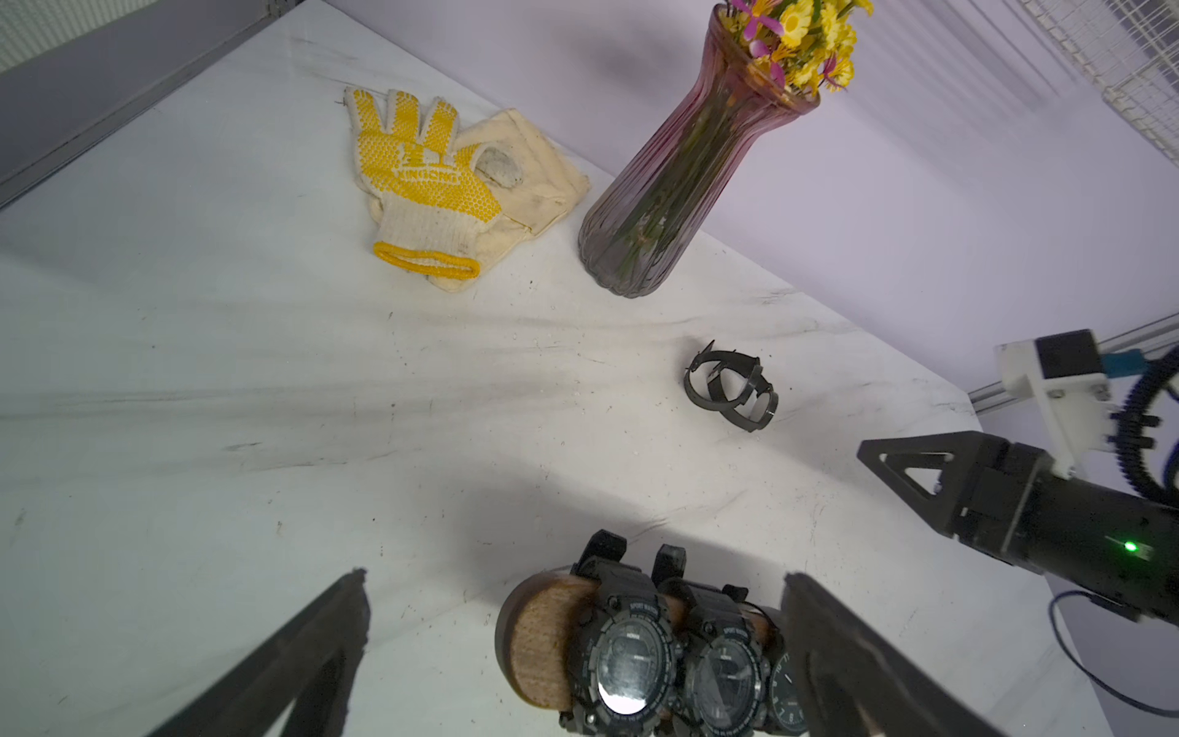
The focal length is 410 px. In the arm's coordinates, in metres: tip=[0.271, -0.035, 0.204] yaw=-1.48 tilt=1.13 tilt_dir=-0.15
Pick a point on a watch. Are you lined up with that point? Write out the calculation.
Watch: pixel (624, 648)
Where the gripper would land, going straight down: (431, 639)
Gap right in the picture ~ 0.066 m
Gap up in the picture ~ -0.005 m
Picture right, in the arm's axes = (cos(yaw), sin(yaw)) = (cos(-1.48), sin(-1.48)) = (0.091, -0.996)
Picture up, in the arm's axes = (-sin(yaw), cos(yaw)) = (0.996, 0.091)
Move = gap right * picture right + gap up * picture up = 0.066 * (0.091, -0.996) + (-0.005) * (0.996, 0.091) = (0.001, -0.066) m
Goal = tip + move = (0.271, -0.035) + (0.001, -0.066) = (0.272, -0.101) m
Length of the move = sqrt(0.001**2 + (-0.066)**2) = 0.066 m
Lined up (within 0.02 m)? 0.066 >= 0.02, so no
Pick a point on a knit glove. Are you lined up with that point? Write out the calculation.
Knit glove: pixel (439, 206)
Where the gripper would land, going straight down: (431, 639)
Gap right in the picture ~ -0.056 m
Gap up in the picture ~ 0.281 m
Picture right, in the arm's axes = (cos(yaw), sin(yaw)) = (cos(-1.48), sin(-1.48)) = (0.091, -0.996)
Picture up, in the arm's axes = (-sin(yaw), cos(yaw)) = (0.996, 0.091)
Move = gap right * picture right + gap up * picture up = -0.056 * (0.091, -0.996) + 0.281 * (0.996, 0.091) = (0.275, 0.081) m
Goal = tip + move = (0.271, -0.035) + (0.275, 0.081) = (0.546, 0.046) m
Length of the move = sqrt(0.275**2 + 0.081**2) = 0.287 m
Lined up (within 0.02 m)? 0.287 >= 0.02, so no
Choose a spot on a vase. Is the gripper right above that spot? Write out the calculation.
Vase: pixel (645, 218)
Where the gripper would land, going straight down: (431, 639)
Gap right in the picture ~ 0.110 m
Gap up in the picture ~ 0.298 m
Picture right, in the arm's axes = (cos(yaw), sin(yaw)) = (cos(-1.48), sin(-1.48)) = (0.091, -0.996)
Picture up, in the arm's axes = (-sin(yaw), cos(yaw)) = (0.996, 0.091)
Move = gap right * picture right + gap up * picture up = 0.110 * (0.091, -0.996) + 0.298 * (0.996, 0.091) = (0.307, -0.082) m
Goal = tip + move = (0.271, -0.035) + (0.307, -0.082) = (0.578, -0.117) m
Length of the move = sqrt(0.307**2 + (-0.082)**2) = 0.318 m
Lined up (within 0.02 m)? 0.318 >= 0.02, so no
